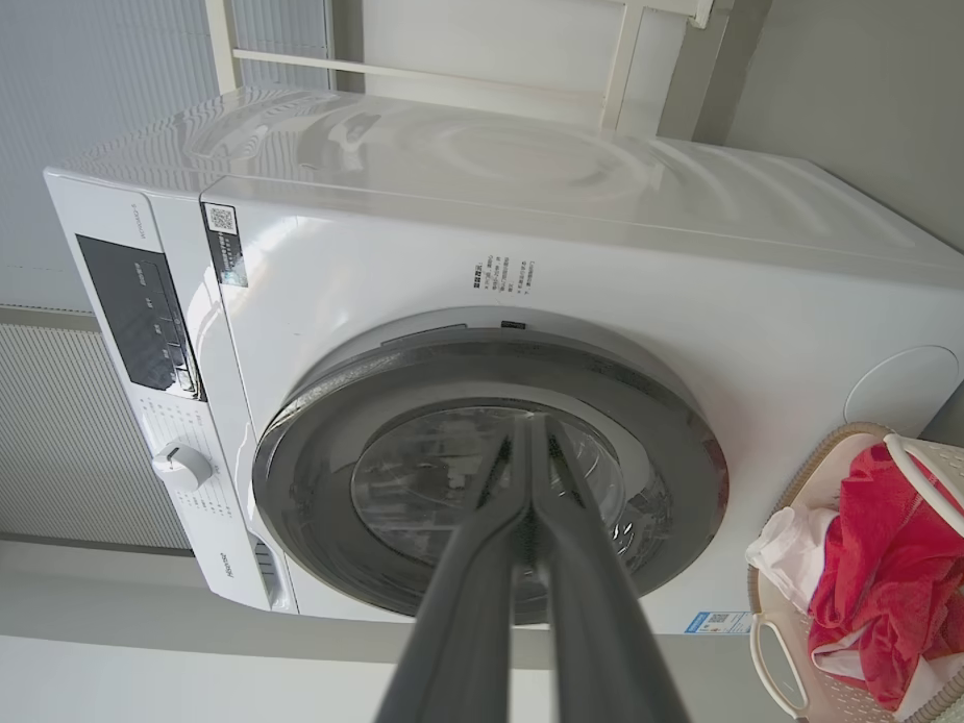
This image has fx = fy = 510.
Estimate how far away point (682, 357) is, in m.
0.458
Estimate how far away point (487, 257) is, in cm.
40.2
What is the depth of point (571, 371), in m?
0.409
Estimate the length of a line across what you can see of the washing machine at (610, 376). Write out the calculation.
True size ≈ 79.9 cm
Edges: (105, 338), (943, 402)
Apparent size = √((943 - 105)² + (402 - 338)²) = 840 px
